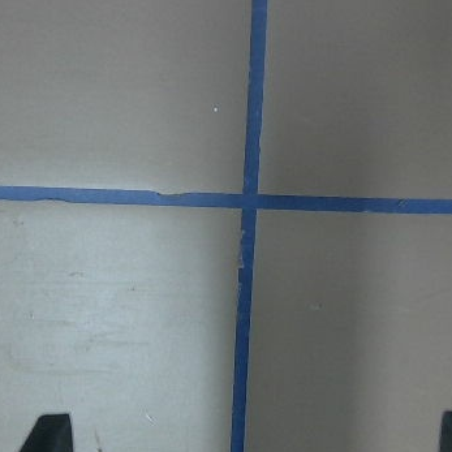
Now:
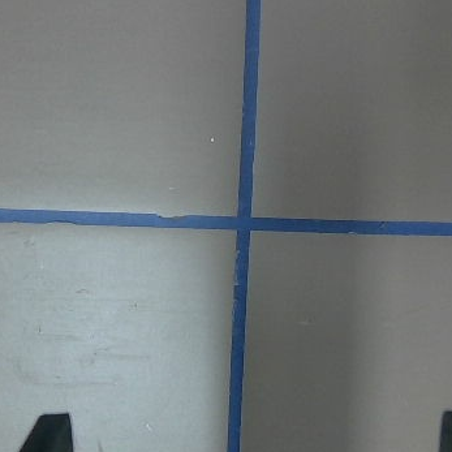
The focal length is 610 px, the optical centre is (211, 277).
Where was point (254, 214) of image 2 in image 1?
[261, 191]
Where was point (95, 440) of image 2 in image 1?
[92, 431]
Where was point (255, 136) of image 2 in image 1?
[262, 105]
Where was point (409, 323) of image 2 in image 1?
[426, 308]
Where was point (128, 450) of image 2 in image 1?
[126, 440]
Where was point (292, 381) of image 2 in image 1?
[300, 369]
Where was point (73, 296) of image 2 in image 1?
[66, 279]
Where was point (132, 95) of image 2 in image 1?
[127, 60]
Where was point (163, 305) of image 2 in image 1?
[162, 289]
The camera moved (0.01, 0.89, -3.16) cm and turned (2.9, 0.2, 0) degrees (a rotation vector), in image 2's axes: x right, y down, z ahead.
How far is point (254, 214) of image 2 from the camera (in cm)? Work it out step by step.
In image 1: (261, 191)
Lens distortion: small
With the camera's turn undone = (261, 191) rotated by (-2.9, -0.2, 0) degrees = (259, 222)
Shift in y = 222 - 214 = 8 px, too small to triangulate
Estimated depth ≈ 44.6 cm
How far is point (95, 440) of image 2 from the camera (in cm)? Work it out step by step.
In image 1: (92, 431)
Lens distortion: small
With the camera's turn undone = (92, 431) rotated by (-2.9, -0.2, 0) degrees = (88, 464)
Shift in y = 464 - 440 = 24 px
Pixels from centre = 464 - 277 = 187 px
Depth = (focal length * move down - pixels from centre * move ahead) / shift = (610 * 0.89 - 187 * (-3.16)) / 24 = (542.9 - (-590.92)) / 24 = 1133.82 / 24 = 47.2 cm
